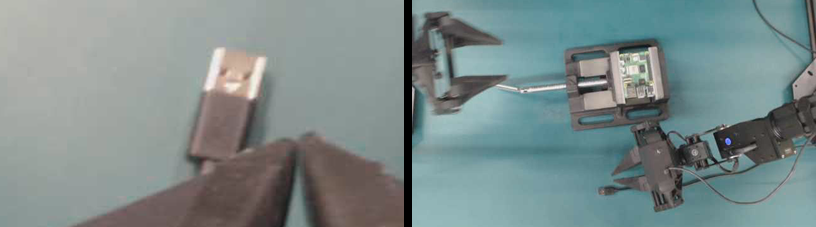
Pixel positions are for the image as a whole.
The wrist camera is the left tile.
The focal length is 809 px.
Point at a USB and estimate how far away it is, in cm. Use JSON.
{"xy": [227, 104], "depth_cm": 19.9}
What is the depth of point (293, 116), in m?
0.20
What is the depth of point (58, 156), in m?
0.20
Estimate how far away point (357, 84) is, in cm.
20.5
